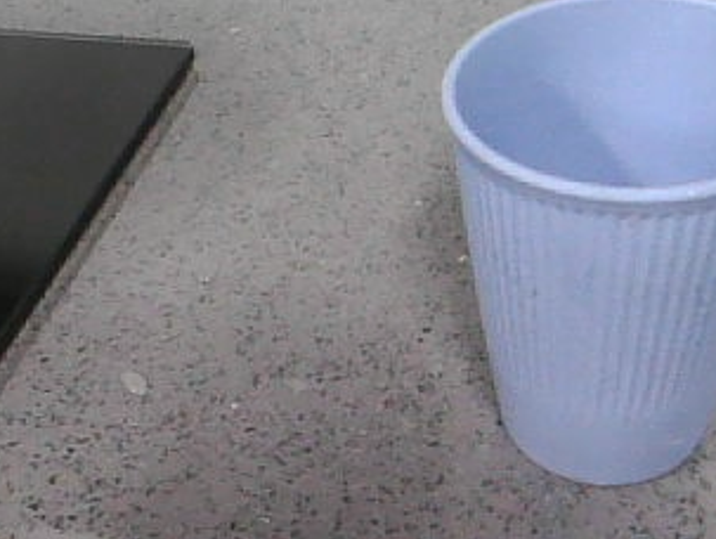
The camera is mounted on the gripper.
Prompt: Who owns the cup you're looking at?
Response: I can't tell from the photo.

Prompt: Find the depth of the pale blue cup seen at (636, 237).
Response: Seen from the camera, the pale blue cup seen at (636, 237) lies at a depth of 23.3 centimeters.

Prompt: Camera distance of the point at (138, 355)?
Response: In this image, the depth of the point at (138, 355) is roughly 36.0 centimeters.

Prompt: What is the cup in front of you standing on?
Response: A speckled grey surface.

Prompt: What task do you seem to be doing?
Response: I can't tell for sure, but I may be about to pick up the cup, as it's close to the camera.

Prompt: Find out if the point at (573, 275) is farther than 10 centimeters from the camera
True or false?
Response: true

